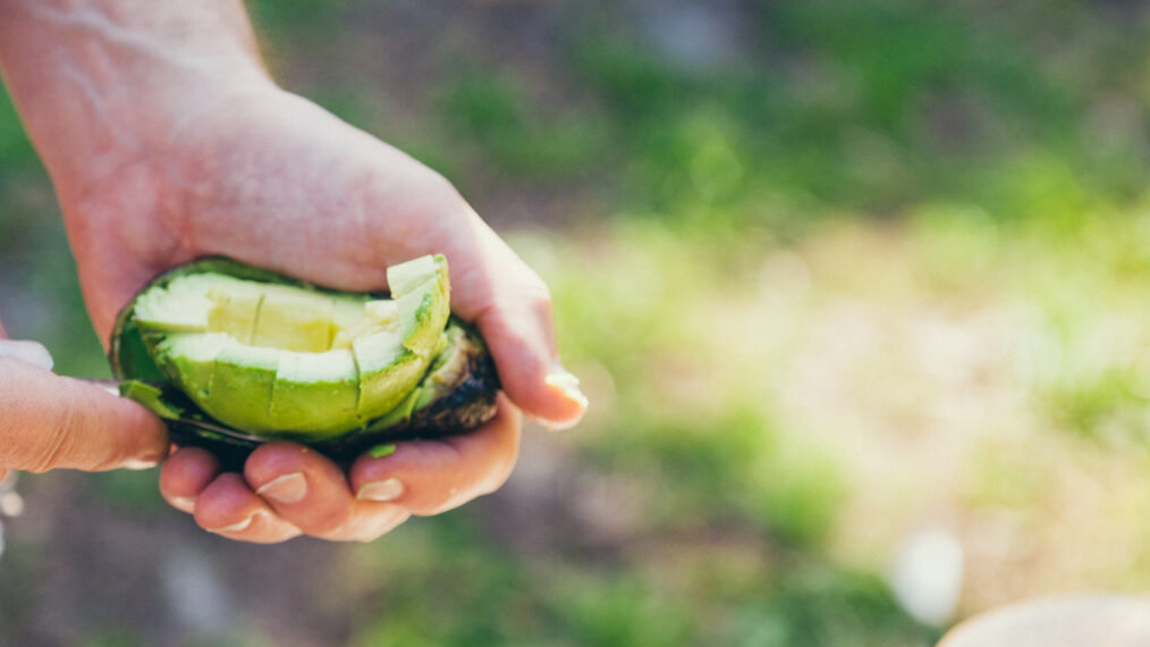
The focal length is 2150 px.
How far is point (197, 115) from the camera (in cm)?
62.1
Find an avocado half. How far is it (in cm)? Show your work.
Pixel: (301, 359)
Opposite edges: (109, 349), (496, 370)
Size in the image = sqrt((496 - 109)^2 + (370 - 349)^2) = 388 px
Physical size ≈ 10.5 cm
Distance = focal length * physical size / size in the image = 2150 * 10.5 / 388 = 58.2 cm
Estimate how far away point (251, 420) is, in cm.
57.6
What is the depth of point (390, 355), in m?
0.575
